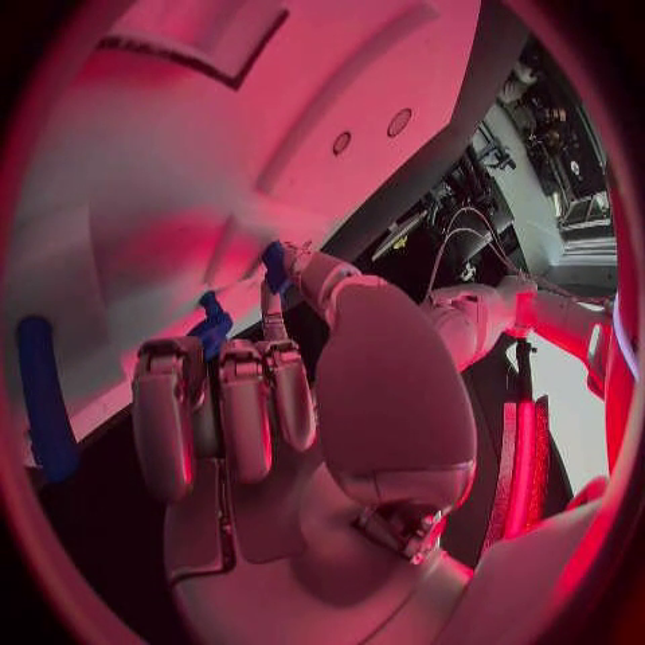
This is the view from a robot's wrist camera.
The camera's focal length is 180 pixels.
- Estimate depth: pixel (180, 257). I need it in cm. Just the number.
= 7.7
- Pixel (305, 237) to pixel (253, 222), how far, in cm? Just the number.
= 7.3
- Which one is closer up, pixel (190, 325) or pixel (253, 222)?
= pixel (253, 222)
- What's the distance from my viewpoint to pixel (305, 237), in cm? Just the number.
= 16.4
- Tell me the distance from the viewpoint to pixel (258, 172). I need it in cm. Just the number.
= 7.2
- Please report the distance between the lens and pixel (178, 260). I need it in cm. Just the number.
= 7.7
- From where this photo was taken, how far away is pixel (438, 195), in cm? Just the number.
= 90.5
